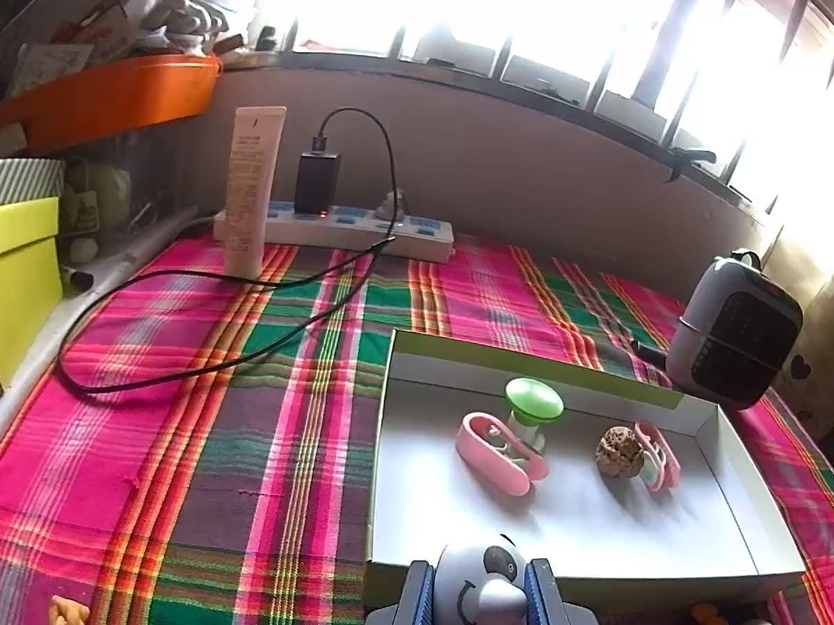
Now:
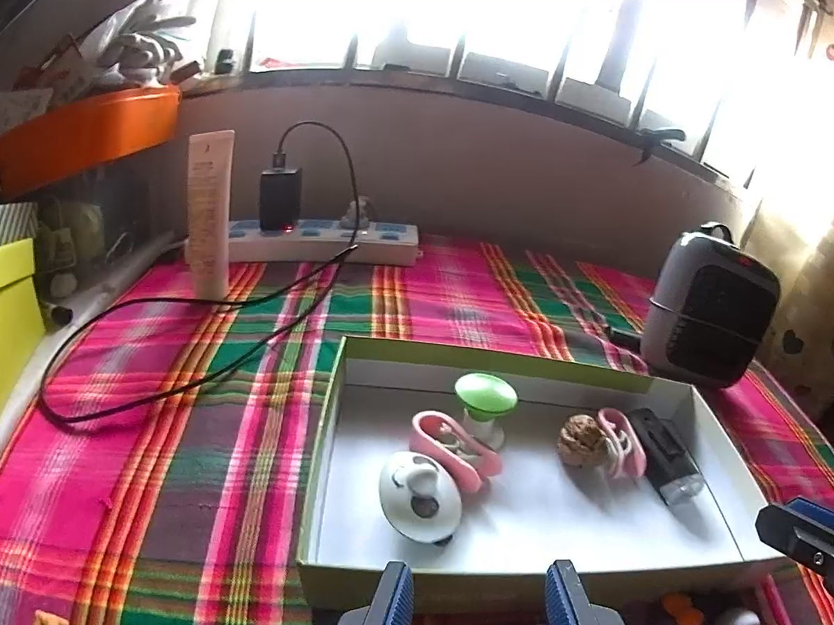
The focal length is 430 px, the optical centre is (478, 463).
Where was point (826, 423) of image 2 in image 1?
[825, 448]
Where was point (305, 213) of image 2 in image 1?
[339, 200]
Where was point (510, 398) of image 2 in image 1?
[557, 405]
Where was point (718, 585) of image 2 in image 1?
[736, 596]
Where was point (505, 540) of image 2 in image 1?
[549, 544]
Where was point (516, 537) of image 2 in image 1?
[560, 542]
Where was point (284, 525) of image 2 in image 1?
[331, 517]
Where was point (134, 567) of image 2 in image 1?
[165, 553]
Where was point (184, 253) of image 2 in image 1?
[214, 228]
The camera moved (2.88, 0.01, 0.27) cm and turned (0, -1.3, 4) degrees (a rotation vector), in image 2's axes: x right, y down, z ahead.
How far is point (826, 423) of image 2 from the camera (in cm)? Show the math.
In image 1: (825, 448)
Lens distortion: too large to triangulate
Depth ≈ 79.8 cm
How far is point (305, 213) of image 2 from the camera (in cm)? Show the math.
In image 1: (339, 200)
Lens distortion: too large to triangulate
Depth ≈ 46.5 cm
